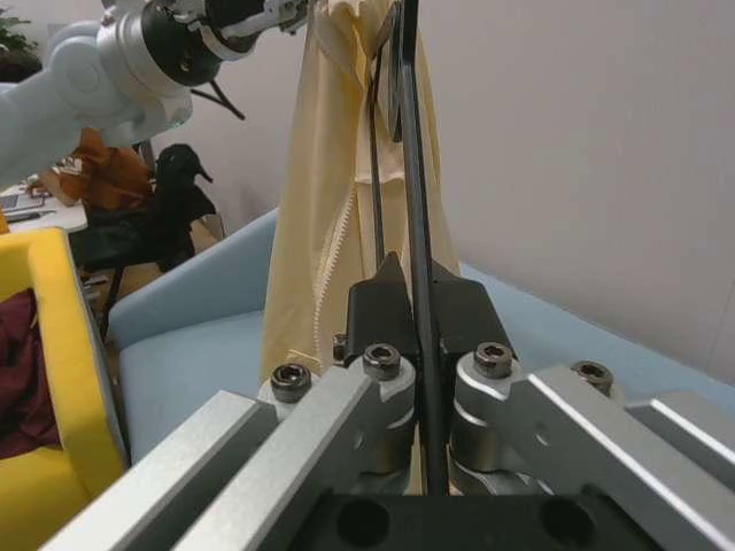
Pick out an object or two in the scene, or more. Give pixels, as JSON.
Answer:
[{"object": "black clothes hanger", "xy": [411, 172]}]

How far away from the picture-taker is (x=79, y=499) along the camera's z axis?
2.256 feet
